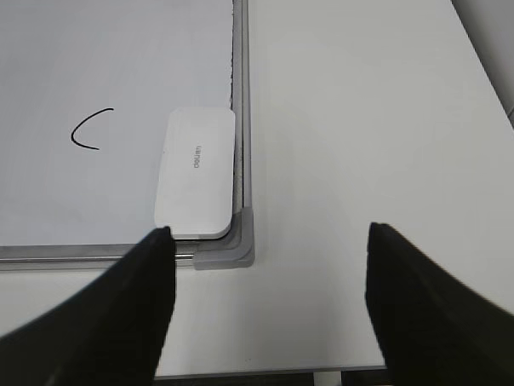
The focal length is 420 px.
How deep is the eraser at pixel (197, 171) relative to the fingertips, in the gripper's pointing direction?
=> 22.1 cm
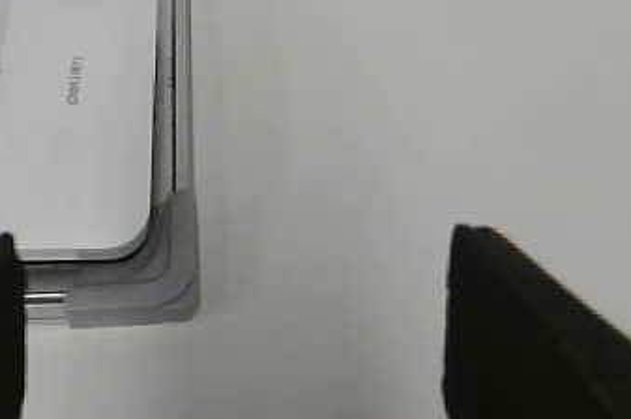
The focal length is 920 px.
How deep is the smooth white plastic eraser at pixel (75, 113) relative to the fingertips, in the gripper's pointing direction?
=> 22.3 cm
